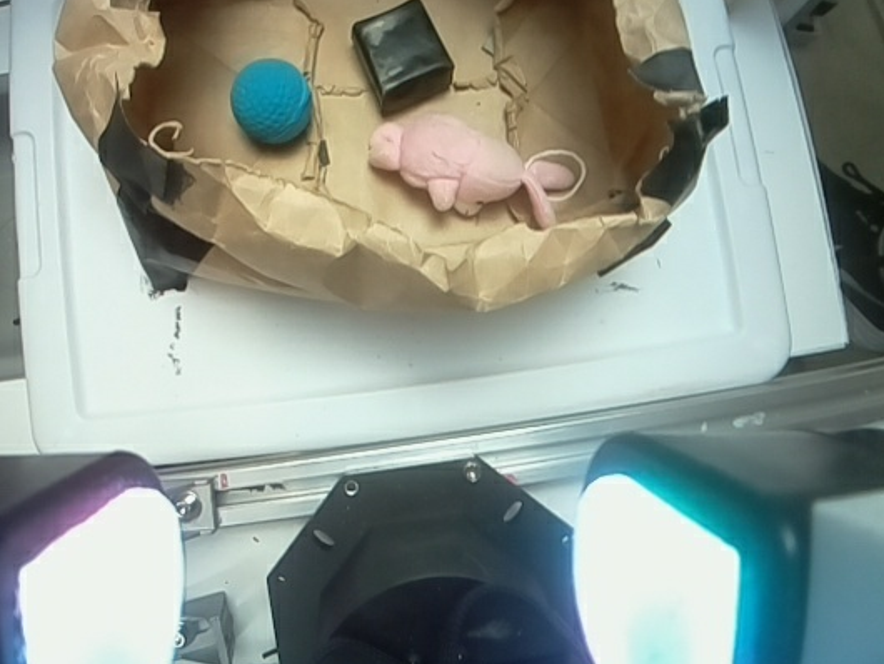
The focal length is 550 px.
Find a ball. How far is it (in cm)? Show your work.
Location: (271, 102)
Opposite edges: (271, 59), (271, 145)
Span in pixels = 145 - 59 = 86 px
Real span ≈ 4.4 cm
Depth = focal length · real span / span in pixels = 550 · 4.4 / 86 = 28.1 cm
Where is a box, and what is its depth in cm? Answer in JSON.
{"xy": [404, 50], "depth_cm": 29.2}
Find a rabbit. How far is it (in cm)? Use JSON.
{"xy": [454, 162], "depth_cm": 28.7}
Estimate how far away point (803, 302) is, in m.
0.306
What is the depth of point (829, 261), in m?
0.308
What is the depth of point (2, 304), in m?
0.335
